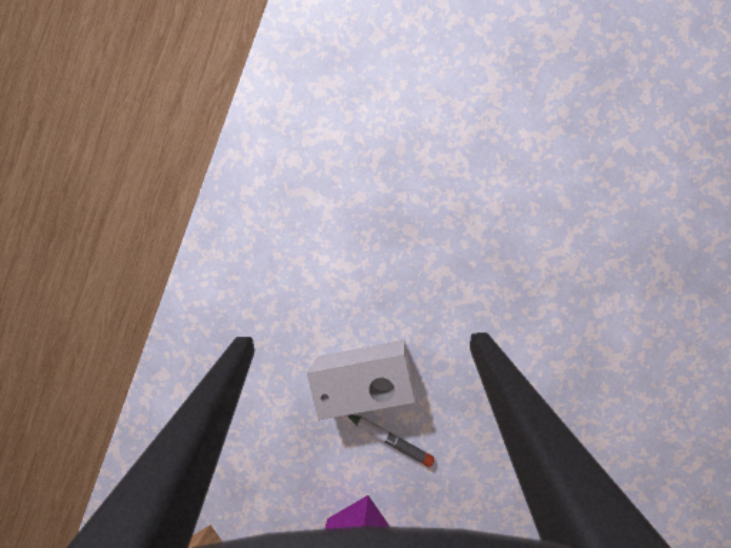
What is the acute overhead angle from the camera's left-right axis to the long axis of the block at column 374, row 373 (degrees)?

13

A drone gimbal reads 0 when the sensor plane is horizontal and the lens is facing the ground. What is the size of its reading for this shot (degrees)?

8

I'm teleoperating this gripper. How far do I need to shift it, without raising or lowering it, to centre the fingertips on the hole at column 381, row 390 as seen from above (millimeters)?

92

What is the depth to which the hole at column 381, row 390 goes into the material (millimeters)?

23

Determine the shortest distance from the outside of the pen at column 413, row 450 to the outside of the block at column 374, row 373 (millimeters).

14

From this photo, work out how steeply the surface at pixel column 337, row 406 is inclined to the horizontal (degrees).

0

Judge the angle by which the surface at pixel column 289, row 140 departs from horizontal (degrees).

0

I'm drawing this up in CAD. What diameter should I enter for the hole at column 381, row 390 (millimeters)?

21

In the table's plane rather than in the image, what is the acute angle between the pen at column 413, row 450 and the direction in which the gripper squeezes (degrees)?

29

